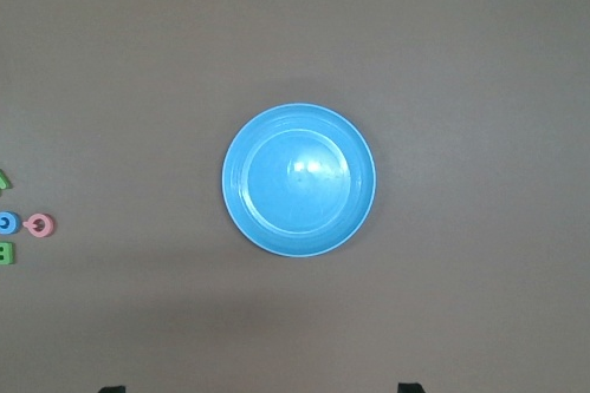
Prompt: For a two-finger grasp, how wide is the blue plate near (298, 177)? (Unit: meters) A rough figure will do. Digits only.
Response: 0.20

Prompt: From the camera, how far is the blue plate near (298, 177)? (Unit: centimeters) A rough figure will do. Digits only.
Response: 61

